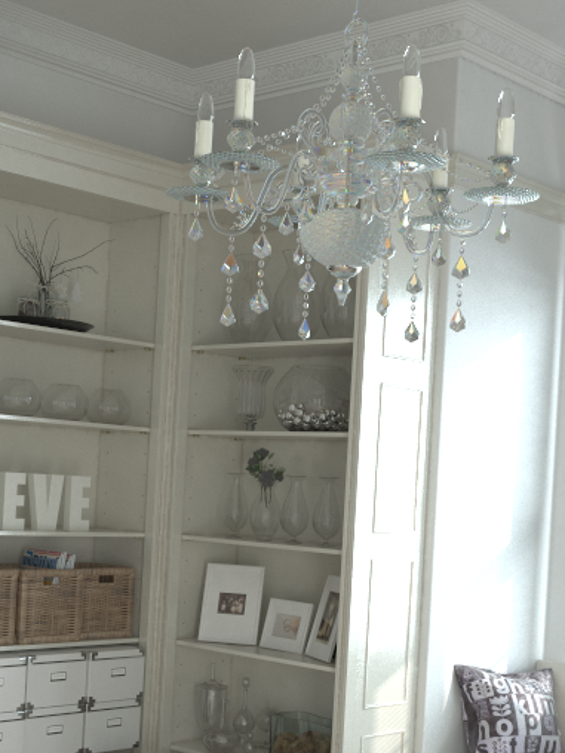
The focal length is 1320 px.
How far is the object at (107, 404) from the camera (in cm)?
510.7
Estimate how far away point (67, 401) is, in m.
4.88
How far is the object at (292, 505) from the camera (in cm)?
494.2
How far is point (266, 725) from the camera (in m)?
5.10
